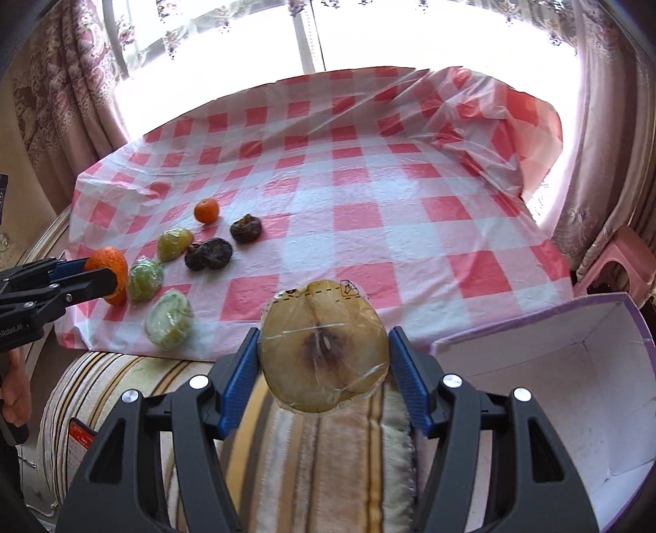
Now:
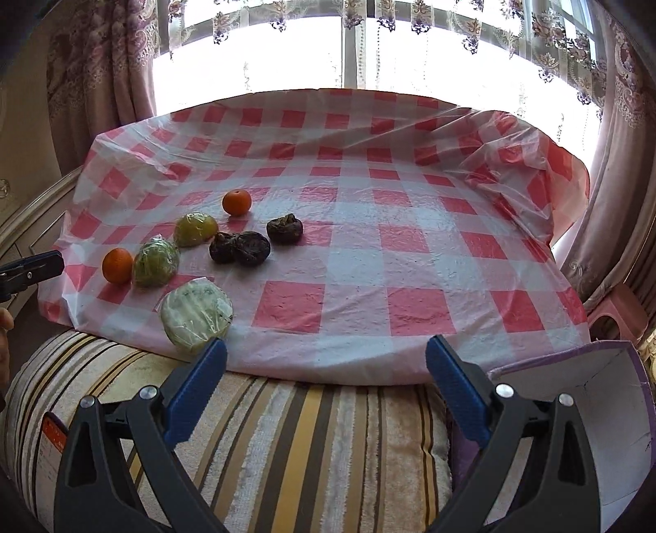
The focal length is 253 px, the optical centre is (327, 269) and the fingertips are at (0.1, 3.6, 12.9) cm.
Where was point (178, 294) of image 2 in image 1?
[157, 306]
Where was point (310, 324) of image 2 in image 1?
[264, 312]
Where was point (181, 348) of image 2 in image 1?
[160, 349]
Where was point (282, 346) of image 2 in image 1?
[242, 334]
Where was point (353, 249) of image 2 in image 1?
[307, 235]
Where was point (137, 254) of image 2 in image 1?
[128, 276]
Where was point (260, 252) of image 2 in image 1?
[223, 255]
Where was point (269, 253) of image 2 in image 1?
[232, 254]
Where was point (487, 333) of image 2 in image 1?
[438, 301]
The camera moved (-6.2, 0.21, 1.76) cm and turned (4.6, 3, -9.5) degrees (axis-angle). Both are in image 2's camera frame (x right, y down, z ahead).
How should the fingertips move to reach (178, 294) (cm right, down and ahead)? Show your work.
In image 1: (157, 306)
Lens distortion: too large to triangulate
Estimated depth ≈ 17.7 cm
Right of the camera ≈ -11.9 cm
Down from the camera ≈ 2.0 cm
From the fingertips = (right, down, depth) − fingertips = (-11.9, 2.0, 17.7) − (0.1, 3.6, 12.9) = (-12.0, -1.6, 4.8) cm
Between the fingers? no
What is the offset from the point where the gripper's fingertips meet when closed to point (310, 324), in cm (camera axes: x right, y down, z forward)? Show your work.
In image 1: (264, 312)
Lens distortion: small
Without the rotation = (264, 312) rotated by (-4.6, -3, 9.5) degrees = (240, 321)
Parallax in x = 240 − 310 = -70 px
Pixels from centre = 240 − 327 = -87 px
Depth = (focal length × move right − pixels from centre × move ahead) / parallax = (253 × (-6.2) − (-87) × 1.76) / (-70) = (-1568.6 − (-153.12)) / (-70) = -1415.48 / (-70) = 20.2 cm
Right of the camera = (x − centre x) × depth / focal length = (310 − 327) × 20.2 / 253 = -1.4 cm
Down from the camera = (y − centre y) × depth / focal length = (324 − 269) × 20.2 / 253 = 4.4 cm
From the fingertips = (right, down, depth) − fingertips = (-1.4, 4.4, 20.2) − (0.1, 3.6, 12.9) = (-1.5, 0.8, 7.3) cm
Between the fingers? no
